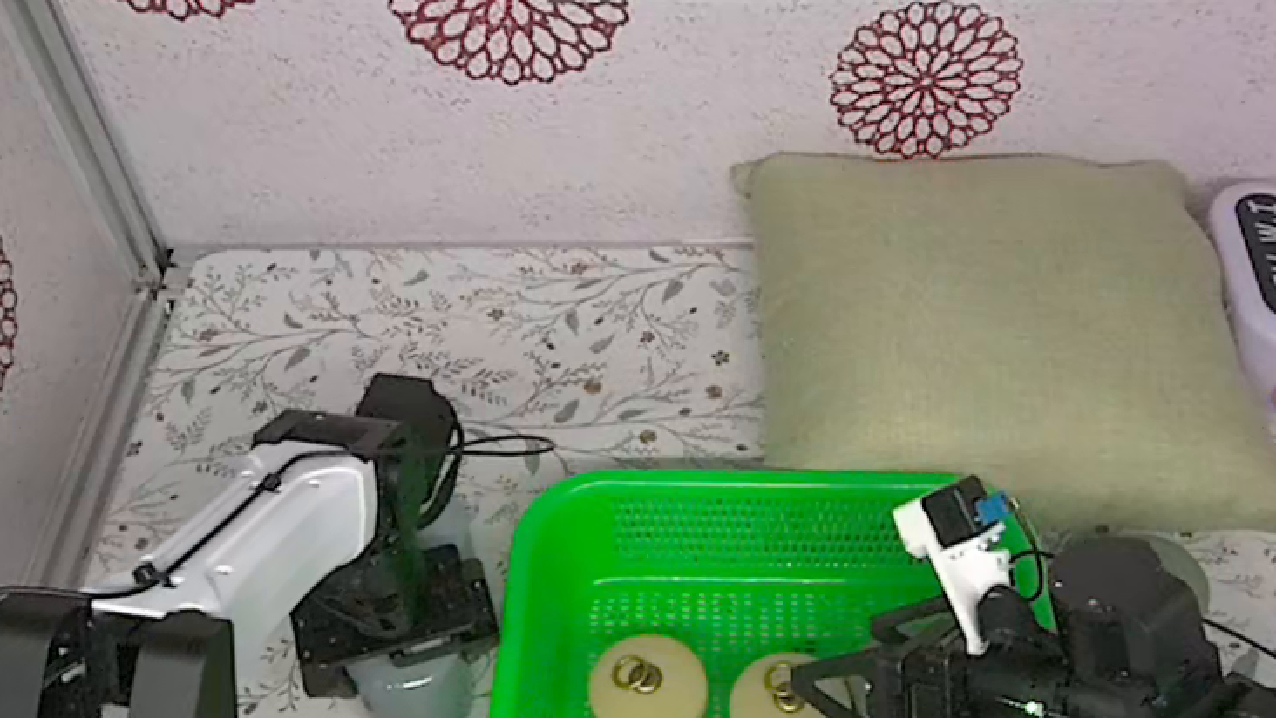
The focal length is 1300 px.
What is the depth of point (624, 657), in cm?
86.4
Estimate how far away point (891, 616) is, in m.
0.834
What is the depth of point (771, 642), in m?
0.982
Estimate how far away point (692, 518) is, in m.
0.974
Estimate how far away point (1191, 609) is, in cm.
62.8
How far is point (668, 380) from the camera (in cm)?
114.8
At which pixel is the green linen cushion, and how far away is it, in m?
(1048, 323), 1.009 m
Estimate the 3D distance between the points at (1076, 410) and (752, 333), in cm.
31.7
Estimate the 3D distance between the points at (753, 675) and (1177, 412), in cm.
38.2
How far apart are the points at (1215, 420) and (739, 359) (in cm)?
39.7
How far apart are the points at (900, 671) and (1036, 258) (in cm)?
47.8
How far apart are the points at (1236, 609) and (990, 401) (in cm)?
25.5
